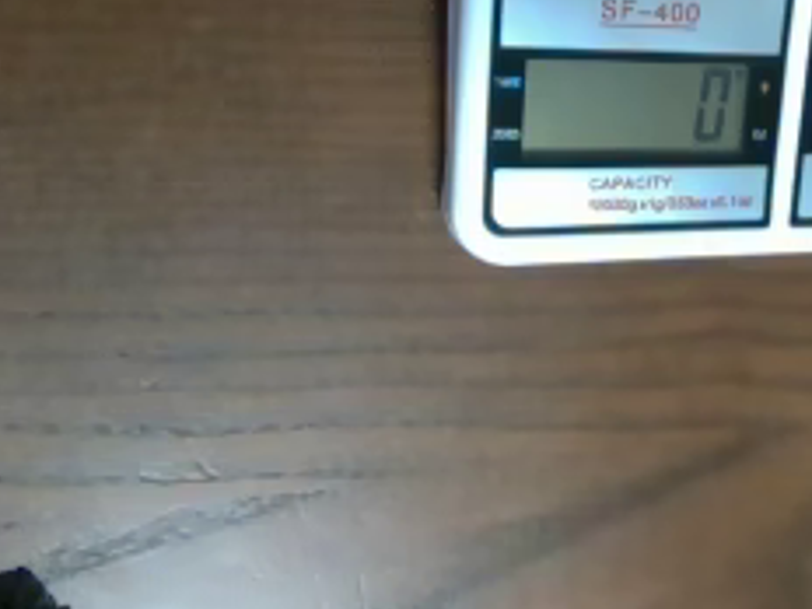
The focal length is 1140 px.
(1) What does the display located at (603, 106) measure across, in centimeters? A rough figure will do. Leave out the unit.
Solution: 2
